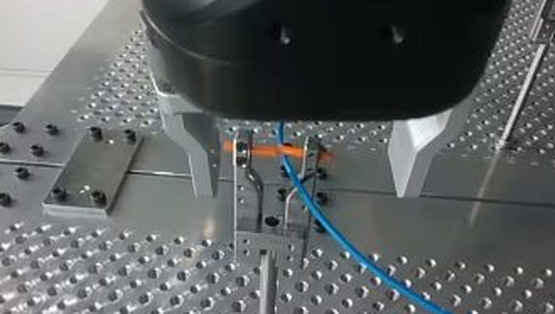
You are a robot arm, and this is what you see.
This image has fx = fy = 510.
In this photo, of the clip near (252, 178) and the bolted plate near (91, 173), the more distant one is the bolted plate.
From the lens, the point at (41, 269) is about 344 mm away.
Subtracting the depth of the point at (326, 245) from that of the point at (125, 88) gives 152 mm.
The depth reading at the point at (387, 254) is 368 mm.
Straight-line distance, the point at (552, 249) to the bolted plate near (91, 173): 357 mm.
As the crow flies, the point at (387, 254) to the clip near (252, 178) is 198 mm.
